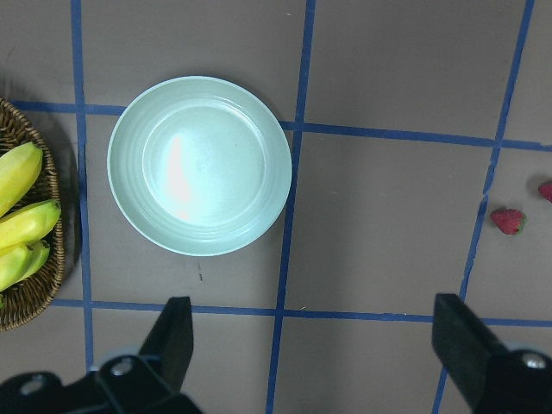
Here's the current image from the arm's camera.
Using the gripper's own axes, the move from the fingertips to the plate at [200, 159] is 11 centimeters left, 3 centimeters up and 31 centimeters forward.
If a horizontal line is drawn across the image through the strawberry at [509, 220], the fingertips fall below it.
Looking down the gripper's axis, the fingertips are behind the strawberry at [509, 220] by 33 centimeters.
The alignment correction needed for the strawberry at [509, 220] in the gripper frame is 25 centimeters right and 5 centimeters down.
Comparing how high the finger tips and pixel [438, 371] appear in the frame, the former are higher.
